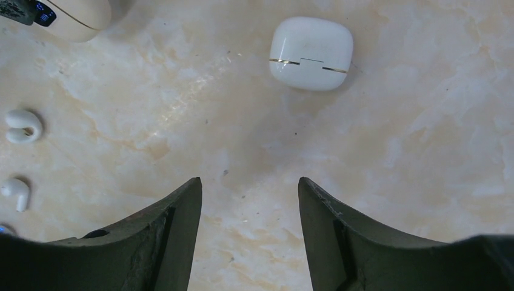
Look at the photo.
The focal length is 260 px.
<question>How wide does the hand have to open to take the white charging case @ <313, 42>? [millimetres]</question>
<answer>About 53 mm.</answer>
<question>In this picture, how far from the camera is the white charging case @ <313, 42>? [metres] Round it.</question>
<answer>0.17 m, roughly.</answer>
